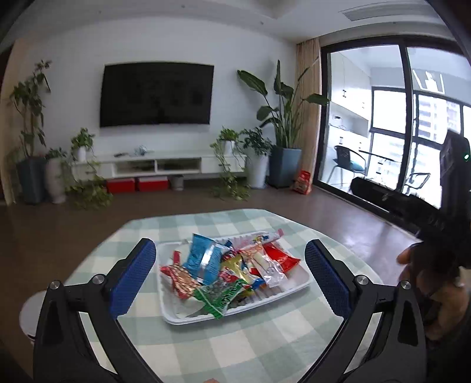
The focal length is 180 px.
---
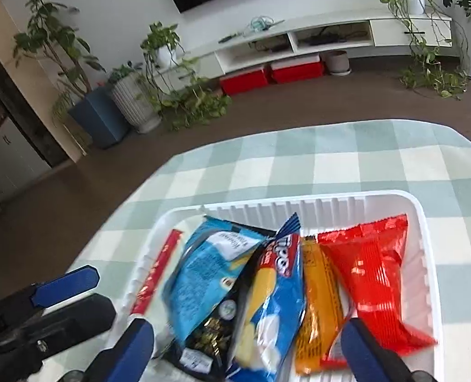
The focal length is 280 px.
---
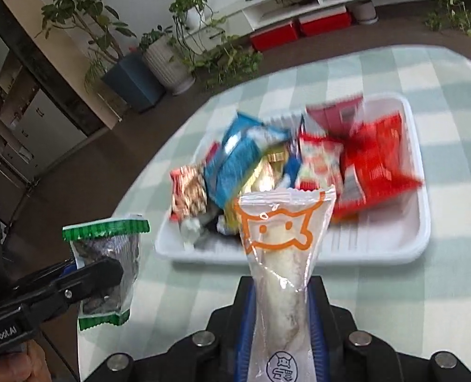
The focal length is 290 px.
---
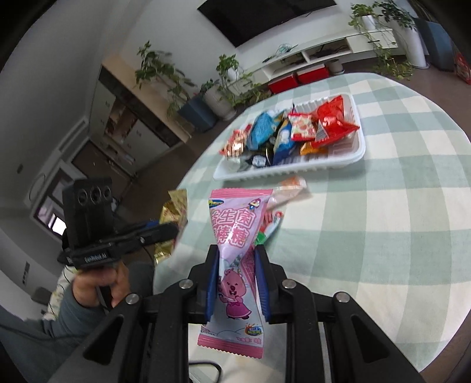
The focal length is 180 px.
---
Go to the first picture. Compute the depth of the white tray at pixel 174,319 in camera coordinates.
0.7 ft
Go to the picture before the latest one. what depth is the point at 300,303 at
0.4 ft
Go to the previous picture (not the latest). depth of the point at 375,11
4.5 ft
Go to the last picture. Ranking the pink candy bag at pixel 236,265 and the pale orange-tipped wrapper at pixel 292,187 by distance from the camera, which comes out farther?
the pale orange-tipped wrapper
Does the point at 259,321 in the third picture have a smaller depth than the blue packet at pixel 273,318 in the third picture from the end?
yes
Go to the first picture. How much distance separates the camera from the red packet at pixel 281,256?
1.3 ft
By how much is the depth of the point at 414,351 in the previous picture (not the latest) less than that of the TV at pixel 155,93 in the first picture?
5.5 ft
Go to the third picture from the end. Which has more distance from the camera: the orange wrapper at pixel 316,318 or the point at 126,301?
the point at 126,301
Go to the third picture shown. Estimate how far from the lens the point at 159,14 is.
6.2 ft
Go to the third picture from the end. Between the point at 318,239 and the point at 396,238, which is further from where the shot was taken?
the point at 318,239
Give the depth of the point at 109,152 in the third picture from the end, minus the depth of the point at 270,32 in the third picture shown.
1.5 ft
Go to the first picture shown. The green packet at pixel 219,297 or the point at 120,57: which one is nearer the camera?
the green packet at pixel 219,297
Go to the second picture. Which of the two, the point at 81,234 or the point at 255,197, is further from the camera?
the point at 81,234
